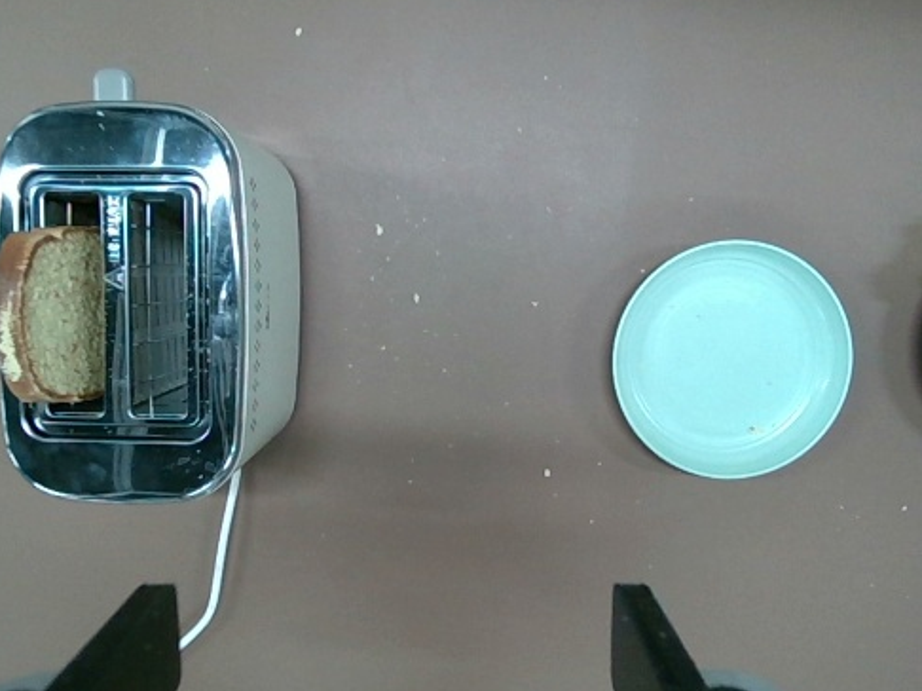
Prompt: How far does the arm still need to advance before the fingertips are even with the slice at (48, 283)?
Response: 262 mm

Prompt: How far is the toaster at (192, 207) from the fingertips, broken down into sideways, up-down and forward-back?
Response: 141 mm to the left; 106 mm up; 285 mm forward

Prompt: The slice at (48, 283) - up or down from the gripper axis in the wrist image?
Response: up

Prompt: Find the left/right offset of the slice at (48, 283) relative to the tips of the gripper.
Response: 218 mm to the left

